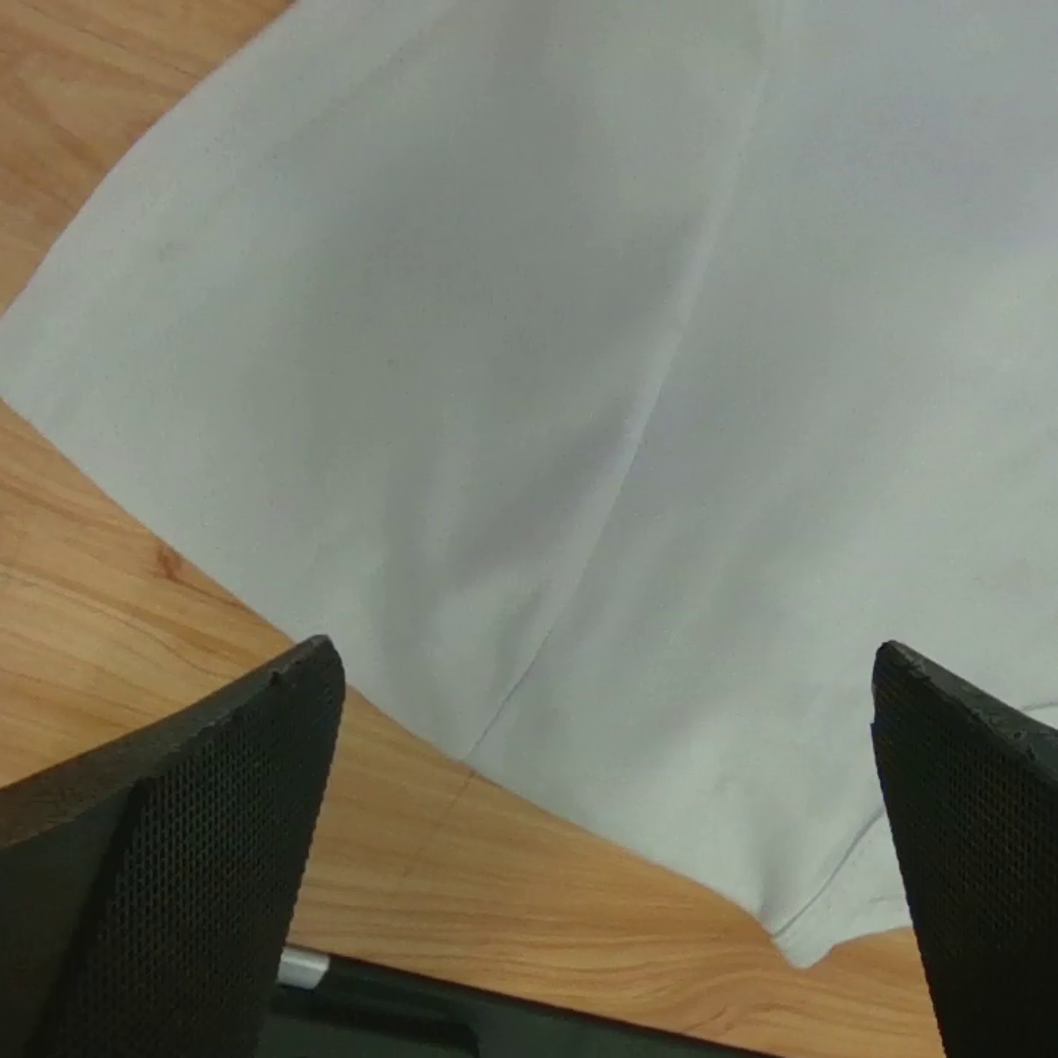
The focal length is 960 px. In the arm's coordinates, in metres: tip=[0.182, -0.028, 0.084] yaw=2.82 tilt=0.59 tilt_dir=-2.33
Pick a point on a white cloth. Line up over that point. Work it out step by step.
White cloth: pixel (664, 347)
Going straight down, the gripper lands at: (516, 507)
Error right in the image ~ 0.035 m
Error up in the image ~ 0.035 m
Image right, in the arm's axes = (cos(yaw), sin(yaw)) = (cos(2.82), sin(2.82)) = (-0.949, 0.316)
Image up, in the arm's axes = (-sin(yaw), cos(yaw)) = (-0.316, -0.949)
Move = error right * image right + error up * image up = 0.035 * (-0.949, 0.316) + 0.035 * (-0.316, -0.949) = (-0.044, -0.022) m
New position = tip + move = (0.182, -0.028) + (-0.044, -0.022) = (0.138, -0.050) m
Distance to move = sqrt((-0.044)**2 + (-0.022)**2) = 0.049 m
Lined up to begin with (within 0.02 m)? 0.049 >= 0.02, so no
